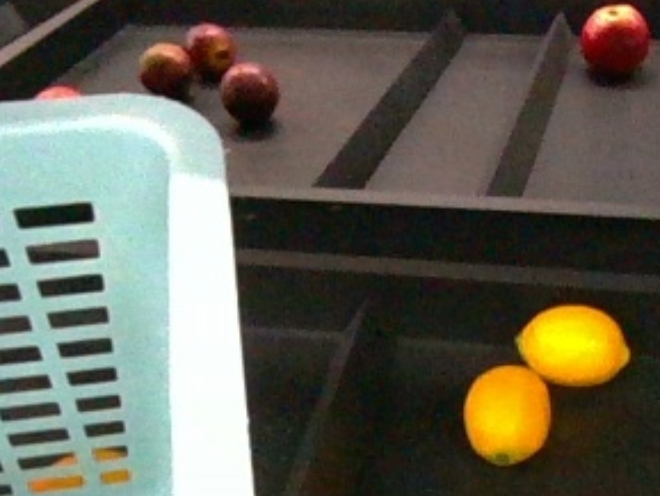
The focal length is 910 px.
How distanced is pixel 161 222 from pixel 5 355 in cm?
8.6

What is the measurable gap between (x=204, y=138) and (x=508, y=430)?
44.1 cm

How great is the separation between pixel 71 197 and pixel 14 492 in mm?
153

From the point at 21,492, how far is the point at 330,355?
16.37 inches

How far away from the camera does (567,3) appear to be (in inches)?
56.29

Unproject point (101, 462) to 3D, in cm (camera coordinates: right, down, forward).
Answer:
(-9.6, 9.1, 38.8)

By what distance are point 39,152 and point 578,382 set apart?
0.541m

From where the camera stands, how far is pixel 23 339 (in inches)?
13.53

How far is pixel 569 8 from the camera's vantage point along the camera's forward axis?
143.3 centimetres

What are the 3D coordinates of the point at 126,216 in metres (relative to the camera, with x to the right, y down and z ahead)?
(-0.068, -0.010, 0.317)

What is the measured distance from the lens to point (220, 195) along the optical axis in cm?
27.8

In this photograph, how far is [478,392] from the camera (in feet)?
2.305

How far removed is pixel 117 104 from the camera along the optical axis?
31.0 cm

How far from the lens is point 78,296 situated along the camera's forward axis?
1.105 ft

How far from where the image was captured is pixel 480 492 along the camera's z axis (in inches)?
26.07

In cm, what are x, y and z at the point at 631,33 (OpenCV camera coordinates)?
(41.6, -29.5, 125.5)

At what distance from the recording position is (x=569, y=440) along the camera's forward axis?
0.698 m
